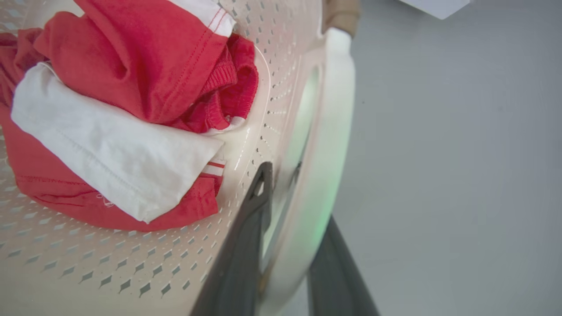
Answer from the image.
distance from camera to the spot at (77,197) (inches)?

7.0 inches.

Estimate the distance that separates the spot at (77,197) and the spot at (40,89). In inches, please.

3.5 inches.

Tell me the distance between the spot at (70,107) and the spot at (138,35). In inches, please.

2.9 inches.

